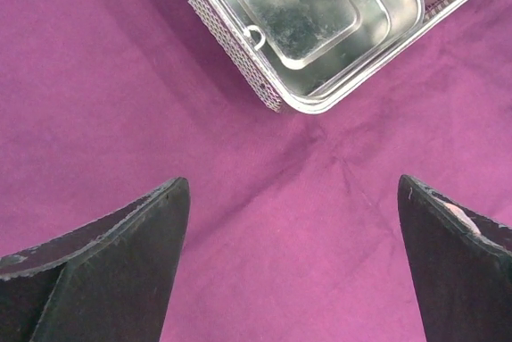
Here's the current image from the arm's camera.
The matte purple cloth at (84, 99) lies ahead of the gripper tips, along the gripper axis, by 12.8 cm.
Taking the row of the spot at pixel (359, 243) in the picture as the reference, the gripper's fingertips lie above it.
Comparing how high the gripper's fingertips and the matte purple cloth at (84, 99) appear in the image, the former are lower.
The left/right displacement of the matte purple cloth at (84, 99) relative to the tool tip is 15.9 cm to the left.
